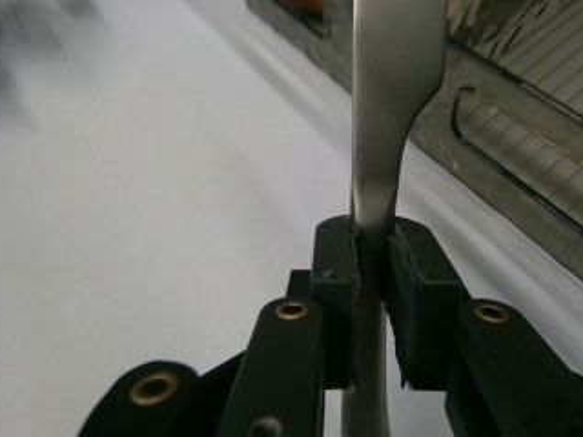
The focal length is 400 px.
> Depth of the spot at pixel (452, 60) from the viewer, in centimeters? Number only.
14.3
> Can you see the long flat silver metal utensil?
Yes
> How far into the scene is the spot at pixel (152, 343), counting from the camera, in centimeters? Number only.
19.5
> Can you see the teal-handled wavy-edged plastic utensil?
No
